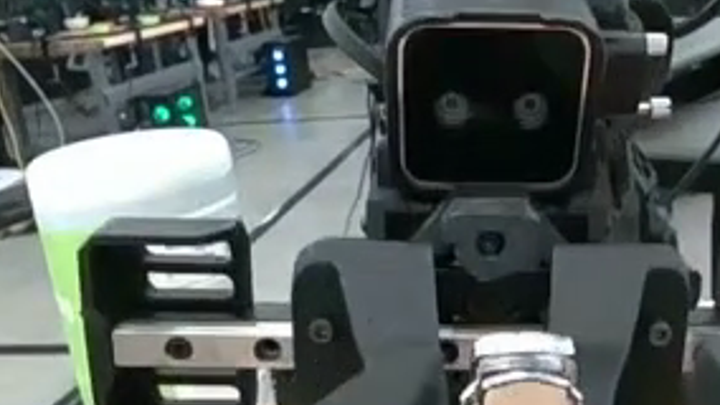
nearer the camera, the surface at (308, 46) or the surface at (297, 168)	the surface at (297, 168)
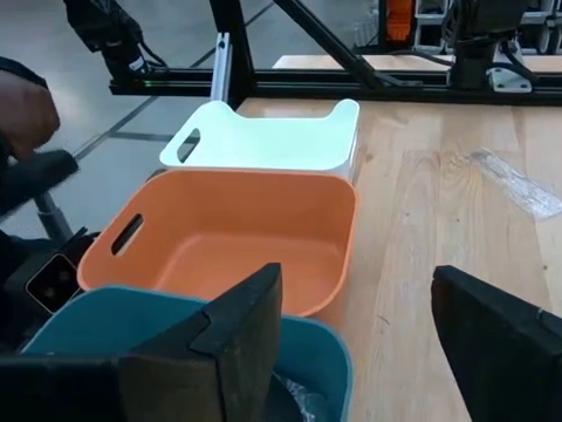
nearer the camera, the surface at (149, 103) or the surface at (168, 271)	the surface at (168, 271)
